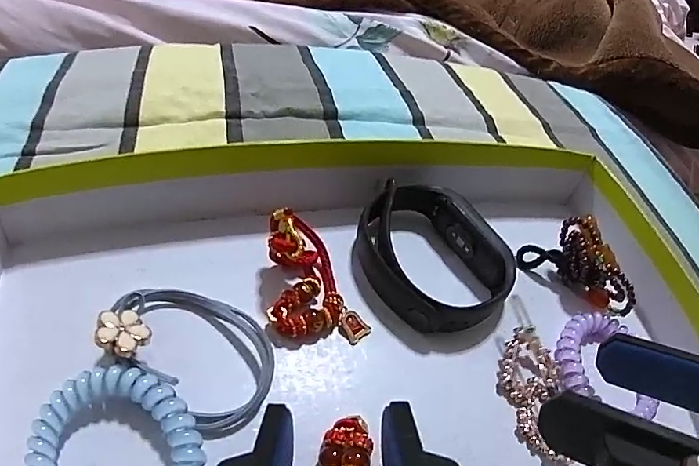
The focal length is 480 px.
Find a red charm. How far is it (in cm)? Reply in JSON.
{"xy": [343, 460], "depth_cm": 12.5}
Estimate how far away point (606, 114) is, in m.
0.33
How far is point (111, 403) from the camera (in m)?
0.13
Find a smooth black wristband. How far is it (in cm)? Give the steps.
Pixel: (465, 233)
Endpoints: (373, 201), (491, 315)
Apparent span = sqrt((491 - 373)^2 + (315 - 201)^2) = 164 px
True span ≈ 6.2 cm
Depth = focal length * true span / apparent span = 480 * 6.2 / 164 = 18.1 cm
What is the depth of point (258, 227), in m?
0.18
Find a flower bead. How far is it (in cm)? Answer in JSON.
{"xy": [121, 333], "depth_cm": 13.0}
